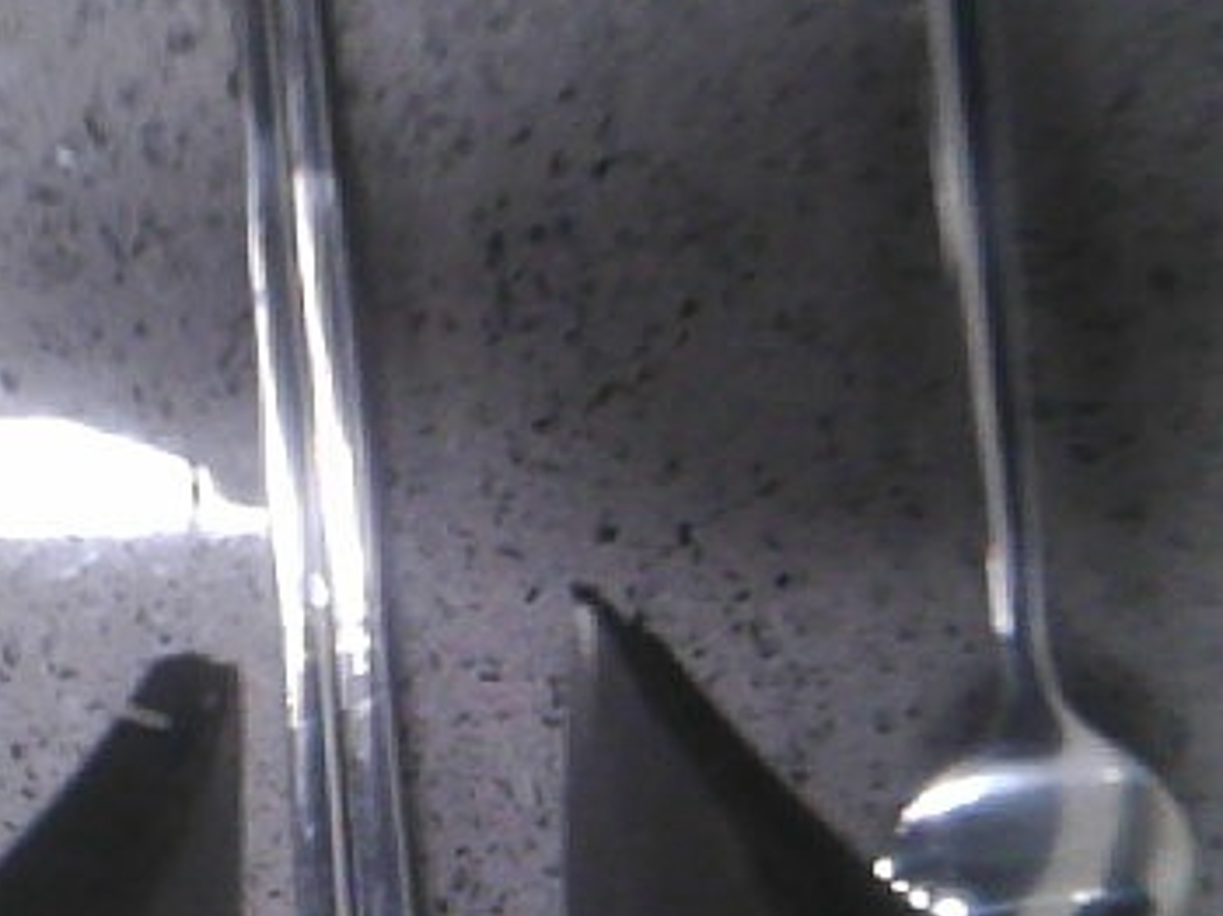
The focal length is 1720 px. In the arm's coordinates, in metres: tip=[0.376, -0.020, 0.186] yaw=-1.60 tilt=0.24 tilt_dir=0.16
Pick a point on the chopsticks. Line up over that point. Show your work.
Chopsticks: pixel (309, 379)
Spot straight below the gripper: (447, 502)
Offset right in the picture ~ -0.015 m
Offset up in the picture ~ 0.015 m
Picture right, in the arm's axes = (cos(yaw), sin(yaw)) = (cos(-1.60), sin(-1.60)) = (-0.029, -1.000)
Picture up, in the arm's axes = (-sin(yaw), cos(yaw)) = (1.000, -0.029)
Move = offset right * picture right + offset up * picture up = -0.015 * (-0.029, -1.000) + 0.015 * (1.000, -0.029) = (0.015, 0.015) m
Target = tip + move = (0.376, -0.020) + (0.015, 0.015) = (0.391, -0.005) m
Distance to move = sqrt(0.015**2 + 0.015**2) = 0.021 m
Lined up before the move (within 0.02 m)? 0.021 >= 0.02, so no
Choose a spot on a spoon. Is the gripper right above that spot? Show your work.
Spoon: pixel (976, 274)
Spot straight below the gripper: (447, 502)
Offset right in the picture ~ 0.058 m
Offset up in the picture ~ 0.025 m
Picture right, in the arm's axes = (cos(yaw), sin(yaw)) = (cos(-1.60), sin(-1.60)) = (-0.029, -1.000)
Picture up, in the arm's axes = (-sin(yaw), cos(yaw)) = (1.000, -0.029)
Move = offset right * picture right + offset up * picture up = 0.058 * (-0.029, -1.000) + 0.025 * (1.000, -0.029) = (0.023, -0.059) m
Target = tip + move = (0.376, -0.020) + (0.023, -0.059) = (0.399, -0.079) m
Distance to move = sqrt(0.023**2 + (-0.059)**2) = 0.063 m
Lined up (within 0.02 m)? 0.063 >= 0.02, so no
